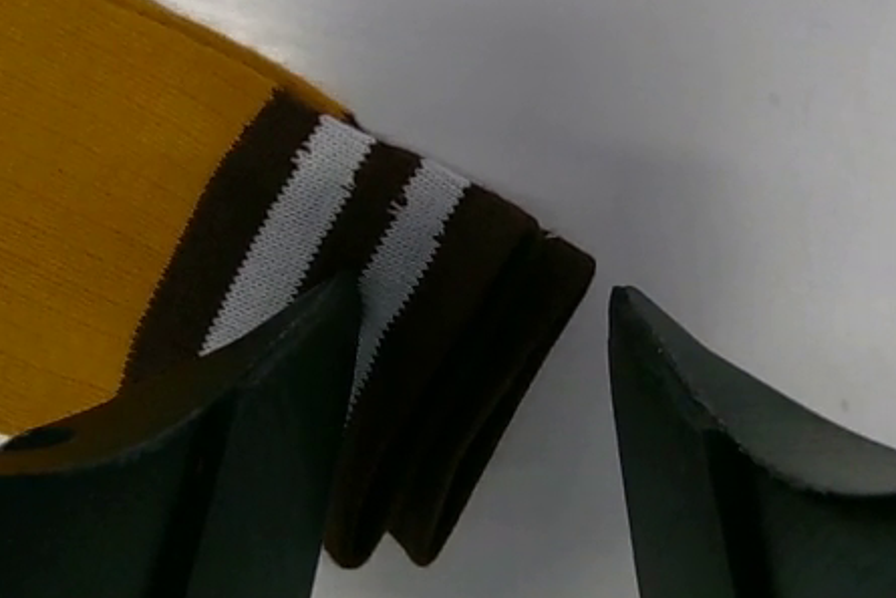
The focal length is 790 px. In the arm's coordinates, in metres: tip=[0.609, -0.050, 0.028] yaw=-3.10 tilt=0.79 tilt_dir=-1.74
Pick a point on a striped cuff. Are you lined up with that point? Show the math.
Striped cuff: pixel (445, 303)
Spot straight below the gripper: (481, 300)
Offset right in the picture ≈ -0.007 m
Offset up in the picture ≈ 0.000 m
Picture right, in the arm's axes = (cos(yaw), sin(yaw)) = (cos(-3.10), sin(-3.10)) = (-0.999, -0.042)
Picture up, in the arm's axes = (-sin(yaw), cos(yaw)) = (0.042, -0.999)
Move = offset right × picture right + offset up × picture up = -0.007 × (-0.999, -0.042) + 0.000 × (0.042, -0.999) = (0.007, 0.000) m
Target = tip + move = (0.609, -0.050) + (0.007, 0.000) = (0.616, -0.050) m
Distance to move = √(0.007² + 0.000²) = 0.007 m
Lined up (within 0.02 m)? 0.007 < 0.02, so yes
